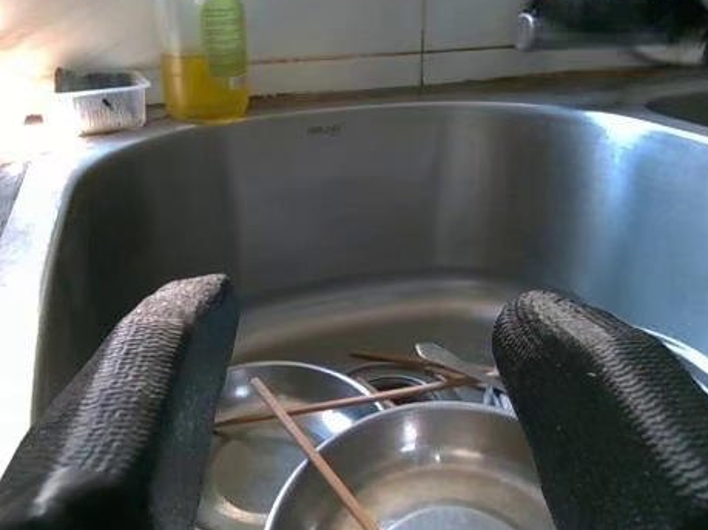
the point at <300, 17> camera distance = 566 mm
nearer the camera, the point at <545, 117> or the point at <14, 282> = the point at <14, 282>
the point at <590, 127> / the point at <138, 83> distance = 377 mm
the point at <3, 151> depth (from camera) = 435 mm
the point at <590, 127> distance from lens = 536 mm
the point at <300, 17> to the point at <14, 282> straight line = 402 mm
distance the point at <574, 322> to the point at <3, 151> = 455 mm
